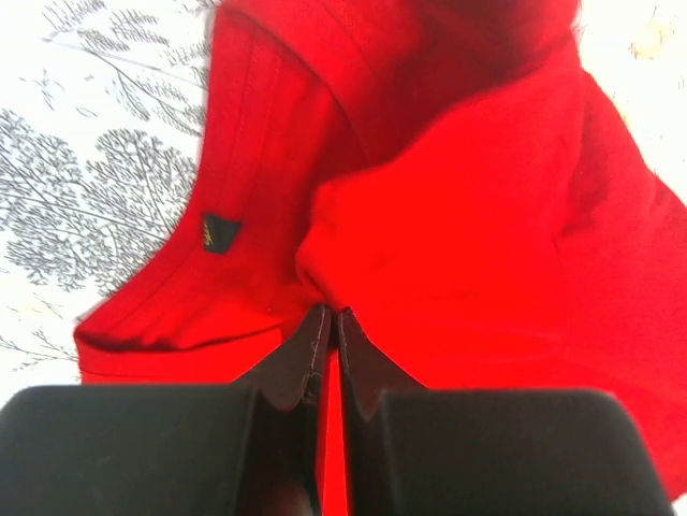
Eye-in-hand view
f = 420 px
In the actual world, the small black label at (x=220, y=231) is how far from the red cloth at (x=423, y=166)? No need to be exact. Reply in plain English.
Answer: Just about 9 centimeters.
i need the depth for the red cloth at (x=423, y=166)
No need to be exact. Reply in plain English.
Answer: The depth is 17 centimeters.
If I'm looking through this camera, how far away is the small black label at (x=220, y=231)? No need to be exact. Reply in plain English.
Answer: Depth: 18 centimeters.
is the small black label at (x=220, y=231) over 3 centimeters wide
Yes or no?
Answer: No
